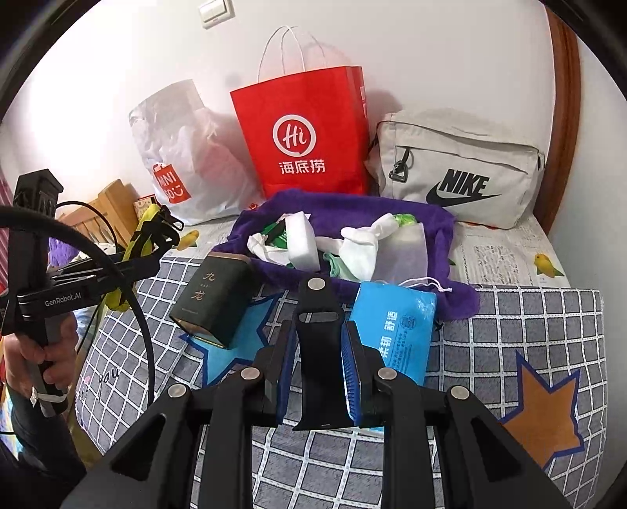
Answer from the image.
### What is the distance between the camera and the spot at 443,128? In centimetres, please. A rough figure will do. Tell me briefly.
33 cm or so.

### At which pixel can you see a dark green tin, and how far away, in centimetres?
214,302, 28 cm

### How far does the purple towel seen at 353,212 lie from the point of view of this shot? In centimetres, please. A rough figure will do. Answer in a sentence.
The camera is 45 cm from the purple towel seen at 353,212.

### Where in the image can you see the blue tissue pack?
396,337

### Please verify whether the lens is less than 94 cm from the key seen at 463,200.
No key in view, so I can't say.

